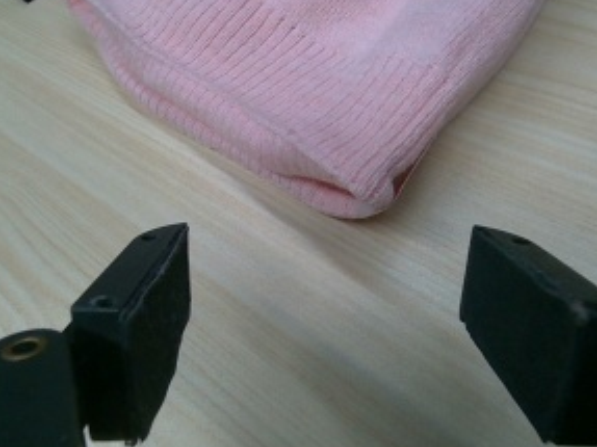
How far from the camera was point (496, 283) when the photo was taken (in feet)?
0.282

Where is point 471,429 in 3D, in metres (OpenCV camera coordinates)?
(0.042, 0.050, 0.111)

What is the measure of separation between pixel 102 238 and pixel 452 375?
0.121m

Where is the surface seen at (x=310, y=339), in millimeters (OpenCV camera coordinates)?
(3, 33, 128)

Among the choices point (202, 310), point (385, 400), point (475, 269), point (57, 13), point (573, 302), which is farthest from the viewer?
point (57, 13)

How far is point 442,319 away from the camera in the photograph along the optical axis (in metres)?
0.125

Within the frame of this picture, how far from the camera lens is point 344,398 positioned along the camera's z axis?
0.392 ft

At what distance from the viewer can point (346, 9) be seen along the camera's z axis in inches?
6.44

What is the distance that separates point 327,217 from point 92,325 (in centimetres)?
9.2

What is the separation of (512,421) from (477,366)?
0.046 feet

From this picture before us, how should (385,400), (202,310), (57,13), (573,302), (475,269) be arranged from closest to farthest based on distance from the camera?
(573,302), (475,269), (385,400), (202,310), (57,13)

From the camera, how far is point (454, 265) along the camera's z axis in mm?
131

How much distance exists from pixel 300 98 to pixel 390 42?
0.107 ft

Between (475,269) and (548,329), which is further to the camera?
(475,269)

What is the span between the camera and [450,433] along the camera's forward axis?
0.367ft

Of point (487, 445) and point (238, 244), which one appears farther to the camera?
point (238, 244)

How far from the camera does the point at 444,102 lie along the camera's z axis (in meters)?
0.129

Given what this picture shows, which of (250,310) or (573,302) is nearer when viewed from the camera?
(573,302)

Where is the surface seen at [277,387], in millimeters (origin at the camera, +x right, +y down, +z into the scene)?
(-6, 45, 124)

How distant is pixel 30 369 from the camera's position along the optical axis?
59mm

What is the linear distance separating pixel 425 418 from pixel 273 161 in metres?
0.083

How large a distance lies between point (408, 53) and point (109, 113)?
0.124m

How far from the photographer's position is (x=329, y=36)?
16.1 centimetres
